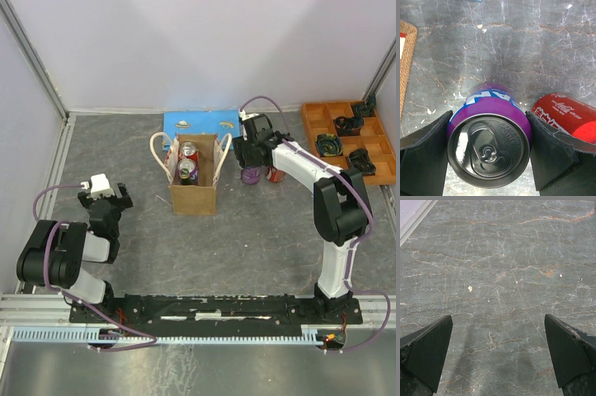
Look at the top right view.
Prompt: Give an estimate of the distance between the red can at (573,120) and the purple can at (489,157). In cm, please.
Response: 7.8 centimeters

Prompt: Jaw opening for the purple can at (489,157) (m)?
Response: 0.060 meters

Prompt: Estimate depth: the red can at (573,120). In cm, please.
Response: 13.2 centimeters

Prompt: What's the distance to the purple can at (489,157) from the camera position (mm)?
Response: 103 millimeters

